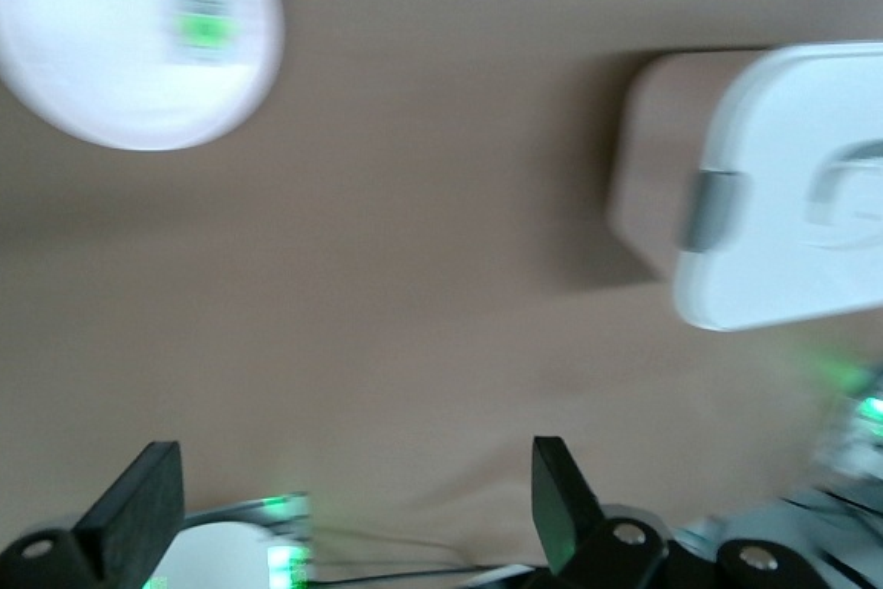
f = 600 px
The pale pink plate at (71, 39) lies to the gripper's left.
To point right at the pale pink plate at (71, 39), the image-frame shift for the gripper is up.
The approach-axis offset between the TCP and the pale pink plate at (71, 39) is eleven inches.
